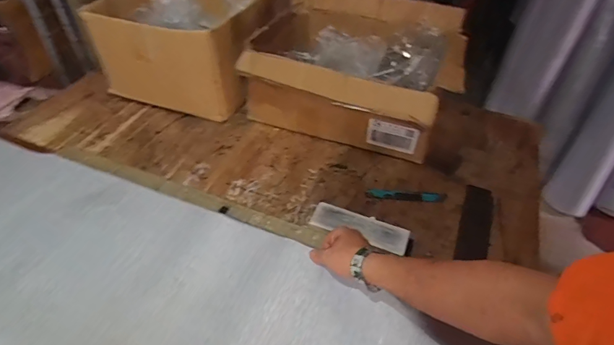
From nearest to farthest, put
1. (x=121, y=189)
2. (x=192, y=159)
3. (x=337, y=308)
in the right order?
(x=337, y=308), (x=121, y=189), (x=192, y=159)

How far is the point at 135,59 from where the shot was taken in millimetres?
973

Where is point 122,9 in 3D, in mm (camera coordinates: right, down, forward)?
(-470, -416, 1011)

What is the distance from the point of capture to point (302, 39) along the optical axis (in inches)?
44.66

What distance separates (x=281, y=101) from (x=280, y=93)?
2.6 cm

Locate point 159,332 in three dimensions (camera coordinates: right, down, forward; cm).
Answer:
(-21.9, 23.8, 60.5)

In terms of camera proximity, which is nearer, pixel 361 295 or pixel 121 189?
pixel 361 295

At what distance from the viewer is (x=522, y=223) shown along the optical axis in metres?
0.805

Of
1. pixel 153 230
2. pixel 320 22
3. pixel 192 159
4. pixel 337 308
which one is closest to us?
pixel 337 308

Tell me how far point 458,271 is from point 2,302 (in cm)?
67.7

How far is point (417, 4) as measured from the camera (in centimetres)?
94.8

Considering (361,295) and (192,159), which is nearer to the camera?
(361,295)

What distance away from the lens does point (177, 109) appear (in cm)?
104.5

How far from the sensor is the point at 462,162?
904 mm

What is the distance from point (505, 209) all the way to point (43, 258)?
86.4 centimetres

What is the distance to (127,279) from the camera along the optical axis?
2.192 feet

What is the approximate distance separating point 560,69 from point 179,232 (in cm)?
166.9

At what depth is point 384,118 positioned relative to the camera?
814 mm

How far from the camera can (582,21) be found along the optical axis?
1449mm

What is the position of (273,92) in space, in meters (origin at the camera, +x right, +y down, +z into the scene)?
(-0.079, -0.189, 0.941)

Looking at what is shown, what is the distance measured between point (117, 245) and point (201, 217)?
5.93 inches

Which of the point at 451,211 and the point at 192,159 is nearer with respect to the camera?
the point at 451,211

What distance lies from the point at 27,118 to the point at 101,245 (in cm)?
55.0
